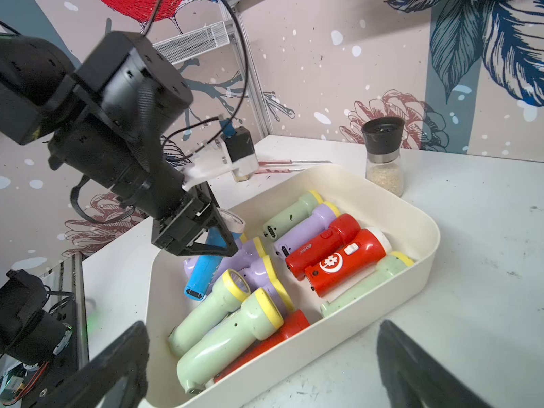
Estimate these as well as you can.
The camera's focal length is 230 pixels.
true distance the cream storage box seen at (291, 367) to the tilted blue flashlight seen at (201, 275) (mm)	150
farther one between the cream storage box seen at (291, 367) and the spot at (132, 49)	cream storage box seen at (291, 367)
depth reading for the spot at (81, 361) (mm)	354
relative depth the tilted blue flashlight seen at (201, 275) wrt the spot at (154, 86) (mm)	138
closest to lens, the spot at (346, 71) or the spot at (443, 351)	spot at (443, 351)
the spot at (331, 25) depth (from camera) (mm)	559
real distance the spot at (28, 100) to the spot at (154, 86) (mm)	93
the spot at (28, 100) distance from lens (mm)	162
